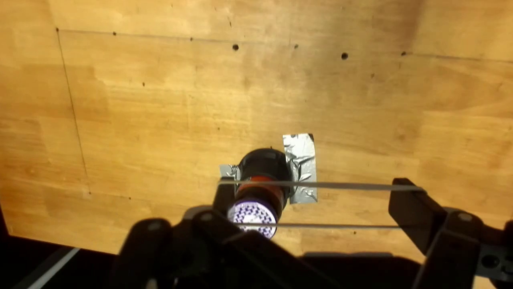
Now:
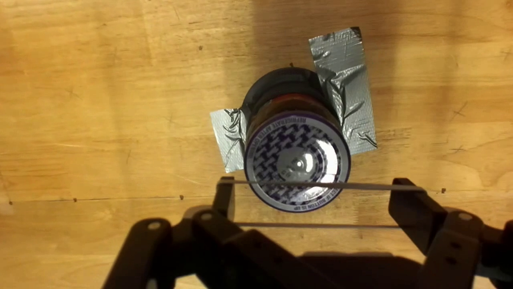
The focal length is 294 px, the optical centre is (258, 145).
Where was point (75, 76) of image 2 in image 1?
[141, 130]
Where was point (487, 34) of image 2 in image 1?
[387, 152]
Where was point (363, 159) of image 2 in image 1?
[308, 207]
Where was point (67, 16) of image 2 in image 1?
[142, 97]
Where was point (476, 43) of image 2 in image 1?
[380, 155]
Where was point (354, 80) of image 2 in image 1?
[306, 162]
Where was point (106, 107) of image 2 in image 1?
[157, 150]
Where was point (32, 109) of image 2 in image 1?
[113, 143]
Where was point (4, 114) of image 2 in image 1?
[95, 143]
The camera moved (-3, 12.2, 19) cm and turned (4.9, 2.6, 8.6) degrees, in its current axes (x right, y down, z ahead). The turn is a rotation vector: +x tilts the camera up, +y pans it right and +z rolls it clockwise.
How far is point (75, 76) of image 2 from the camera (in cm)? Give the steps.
Match in image 1: (141, 130)
Lens distortion: small
With the camera's turn undone = (141, 130) rotated by (-4.9, -2.6, -8.6) degrees = (126, 174)
Disparity in y = 174 - 76 = 98 px
Pixels from centre = 174 - 145 = 29 px
Depth = (focal length * move down - pixels from centre * move ahead) / disparity = (294 * 12.2 - 29 * 19) / 98 = (3586.8 - 551) / 98 = 3035.8 / 98 = 31.0 cm
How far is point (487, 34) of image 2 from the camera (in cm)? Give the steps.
Match in image 1: (387, 152)
Lens distortion: small
With the camera's turn undone = (387, 152) rotated by (-4.9, -2.6, -8.6) degrees = (373, 159)
Disparity in y = 159 - 34 = 125 px
Pixels from centre = 159 - 145 = 14 px
Depth = (focal length * move down - pixels from centre * move ahead) / disparity = (294 * 12.2 - 14 * 19) / 125 = (3586.8 - 266) / 125 = 3320.8 / 125 = 26.6 cm
